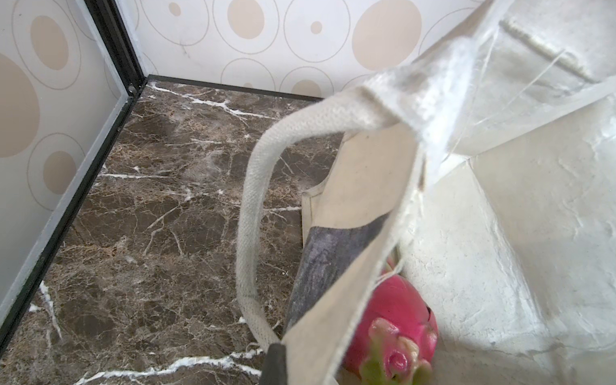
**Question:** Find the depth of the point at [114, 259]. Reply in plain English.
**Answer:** Seen from the camera, the point at [114, 259] lies at a depth of 0.300 metres.

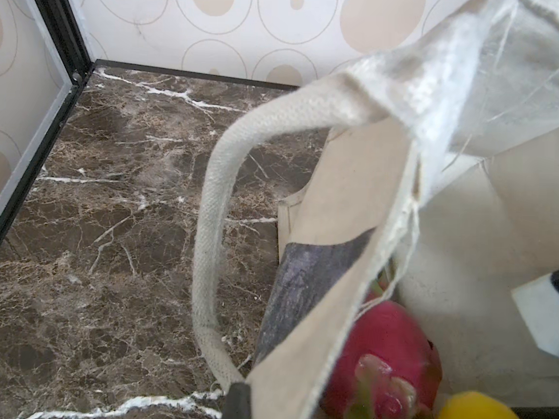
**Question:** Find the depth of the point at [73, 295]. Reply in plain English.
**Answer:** Seen from the camera, the point at [73, 295] lies at a depth of 0.302 metres.

